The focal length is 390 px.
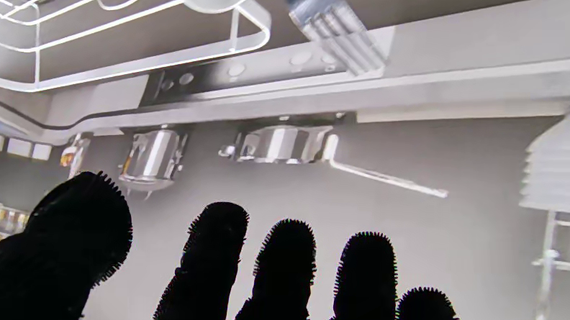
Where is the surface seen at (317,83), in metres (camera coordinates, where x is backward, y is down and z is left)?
(-0.450, -0.083, -0.033)

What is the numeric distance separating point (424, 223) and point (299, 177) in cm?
13.1

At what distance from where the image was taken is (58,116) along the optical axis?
2.739 ft

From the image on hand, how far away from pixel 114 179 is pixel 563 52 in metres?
0.557

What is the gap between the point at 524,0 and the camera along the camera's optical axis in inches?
14.19

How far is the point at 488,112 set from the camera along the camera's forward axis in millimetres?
341

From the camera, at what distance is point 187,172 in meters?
0.508

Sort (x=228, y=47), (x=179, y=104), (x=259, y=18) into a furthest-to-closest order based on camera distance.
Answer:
(x=179, y=104) → (x=228, y=47) → (x=259, y=18)

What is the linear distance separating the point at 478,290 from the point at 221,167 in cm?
29.6

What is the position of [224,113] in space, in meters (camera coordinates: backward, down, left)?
(-0.513, -0.060, 0.080)

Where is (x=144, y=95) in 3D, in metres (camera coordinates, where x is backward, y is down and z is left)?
(-0.649, -0.108, 0.237)

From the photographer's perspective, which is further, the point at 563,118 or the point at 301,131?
the point at 301,131

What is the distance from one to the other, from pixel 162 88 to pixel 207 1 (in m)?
0.485

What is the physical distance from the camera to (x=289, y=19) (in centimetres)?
43.5

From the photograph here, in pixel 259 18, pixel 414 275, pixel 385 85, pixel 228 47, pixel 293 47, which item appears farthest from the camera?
pixel 293 47

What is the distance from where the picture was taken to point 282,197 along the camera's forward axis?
0.416 metres

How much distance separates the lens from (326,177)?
396mm

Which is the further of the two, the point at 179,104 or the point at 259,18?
the point at 179,104

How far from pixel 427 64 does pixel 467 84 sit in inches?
1.76

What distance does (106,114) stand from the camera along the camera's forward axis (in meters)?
0.700

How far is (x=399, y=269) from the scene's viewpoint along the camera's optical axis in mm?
332

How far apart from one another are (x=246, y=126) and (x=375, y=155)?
16.9 centimetres

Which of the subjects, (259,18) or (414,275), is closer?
(259,18)
